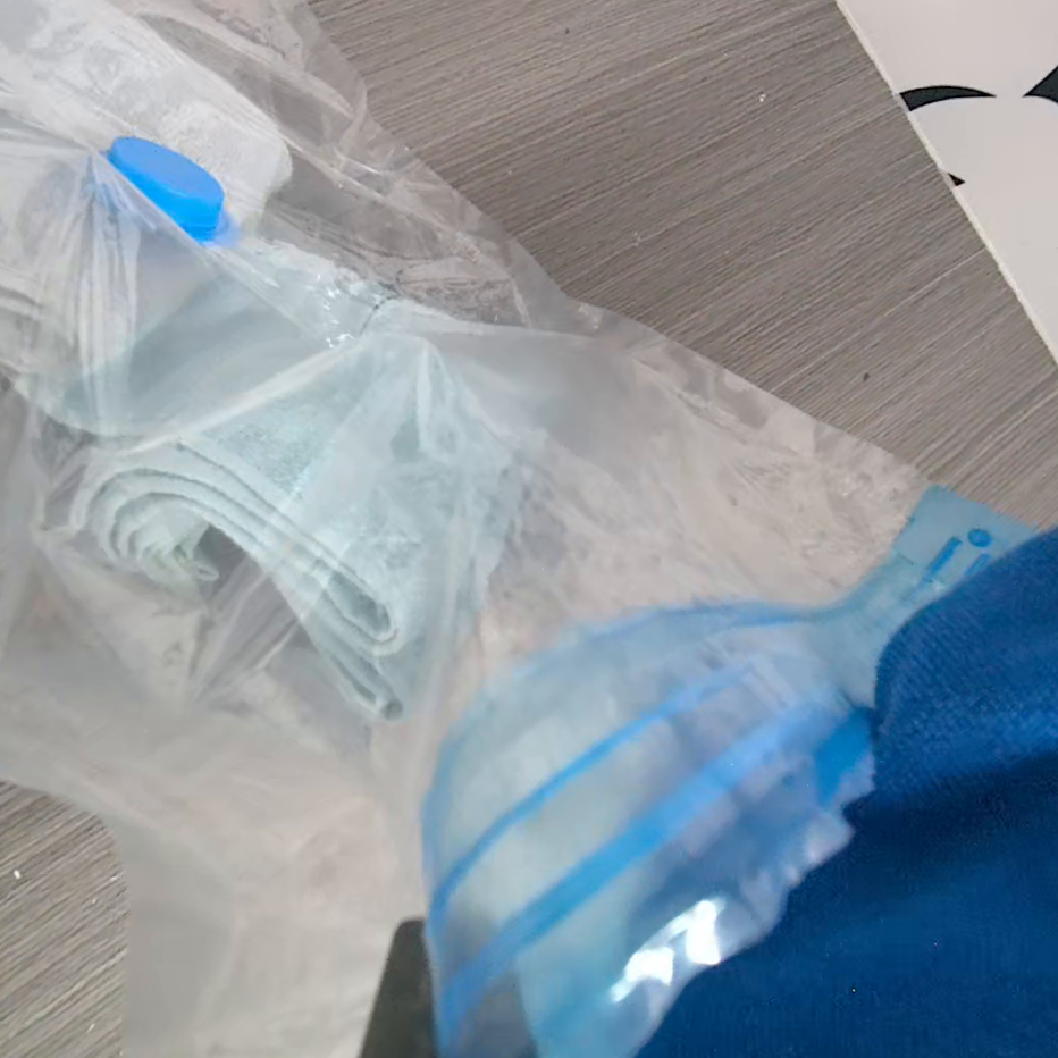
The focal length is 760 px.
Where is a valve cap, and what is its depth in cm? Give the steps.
Position in the image: (165, 187)
Edge pixels: (124, 137), (224, 227)
Span in the image = sqrt((224 - 124)^2 + (227 - 137)^2) = 135 px
Physical span ≈ 4.5 cm
Depth = focal length * physical span / span in the image = 760 * 4.5 / 135 = 25.3 cm
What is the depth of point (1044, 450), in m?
0.45
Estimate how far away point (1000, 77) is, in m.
0.47
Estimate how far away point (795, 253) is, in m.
0.43
